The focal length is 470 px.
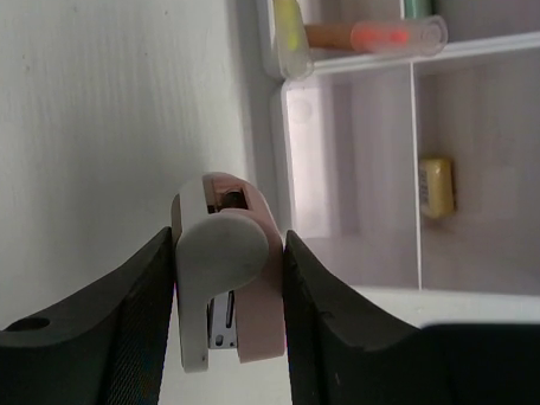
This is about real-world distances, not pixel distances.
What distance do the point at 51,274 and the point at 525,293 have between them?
0.802 feet

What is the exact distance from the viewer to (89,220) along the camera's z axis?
267 millimetres

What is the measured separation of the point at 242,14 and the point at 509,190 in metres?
0.164

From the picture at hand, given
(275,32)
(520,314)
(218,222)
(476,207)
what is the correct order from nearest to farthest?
(218,222), (275,32), (476,207), (520,314)

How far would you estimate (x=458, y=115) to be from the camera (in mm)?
248

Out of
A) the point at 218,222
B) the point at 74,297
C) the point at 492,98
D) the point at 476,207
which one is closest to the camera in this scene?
the point at 74,297

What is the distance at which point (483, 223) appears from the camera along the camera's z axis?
0.233 metres

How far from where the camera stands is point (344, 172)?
0.892 feet

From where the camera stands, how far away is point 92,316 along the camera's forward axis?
0.080 m

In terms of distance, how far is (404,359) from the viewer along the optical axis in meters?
0.042

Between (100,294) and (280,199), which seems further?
(280,199)

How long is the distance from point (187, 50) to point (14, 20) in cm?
9.6

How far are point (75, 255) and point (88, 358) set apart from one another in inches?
8.89

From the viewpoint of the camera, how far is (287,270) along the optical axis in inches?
4.89

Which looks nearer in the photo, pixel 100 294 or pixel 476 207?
pixel 100 294

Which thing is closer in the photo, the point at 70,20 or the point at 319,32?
the point at 319,32

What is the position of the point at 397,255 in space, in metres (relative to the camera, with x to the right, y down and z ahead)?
(0.056, 0.023, 0.210)

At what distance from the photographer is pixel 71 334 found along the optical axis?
6.8 centimetres

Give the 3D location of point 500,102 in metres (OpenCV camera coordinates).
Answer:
(0.101, -0.044, 0.206)

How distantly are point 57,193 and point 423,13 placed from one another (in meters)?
0.224

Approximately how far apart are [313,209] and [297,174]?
0.073ft

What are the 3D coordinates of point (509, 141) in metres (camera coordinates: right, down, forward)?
(0.103, -0.026, 0.203)

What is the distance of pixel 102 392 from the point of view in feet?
0.229
